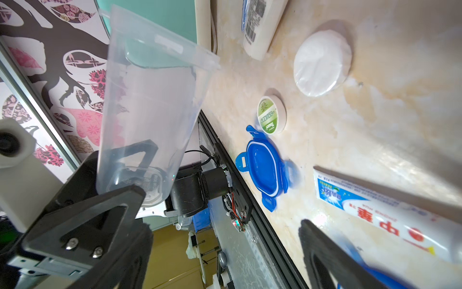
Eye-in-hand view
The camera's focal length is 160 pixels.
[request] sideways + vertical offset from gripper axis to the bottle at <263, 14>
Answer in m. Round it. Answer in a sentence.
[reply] Aligning the claw with the bottle at <263, 14> in the gripper frame takes 0.03 m to the right and 0.12 m up.
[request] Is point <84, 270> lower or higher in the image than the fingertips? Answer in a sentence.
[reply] In the image, point <84, 270> appears lower than the fingertips.
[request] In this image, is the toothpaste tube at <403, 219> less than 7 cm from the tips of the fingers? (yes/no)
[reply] No.
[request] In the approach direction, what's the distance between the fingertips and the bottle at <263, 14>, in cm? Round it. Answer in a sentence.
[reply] The axial distance from the jaws to the bottle at <263, 14> is 12 cm.
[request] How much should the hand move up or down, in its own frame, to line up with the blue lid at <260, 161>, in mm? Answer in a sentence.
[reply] For the arm to point straight at the blue lid at <260, 161>, its up/down shift in the gripper's own frame is 59 mm down.
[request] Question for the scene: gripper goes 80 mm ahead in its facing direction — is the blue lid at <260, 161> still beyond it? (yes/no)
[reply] Yes.
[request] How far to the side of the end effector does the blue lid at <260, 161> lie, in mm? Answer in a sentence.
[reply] The arm's lateral step to align the jaws with the blue lid at <260, 161> is 55 mm to the right.
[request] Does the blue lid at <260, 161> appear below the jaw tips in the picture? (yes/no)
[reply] No.
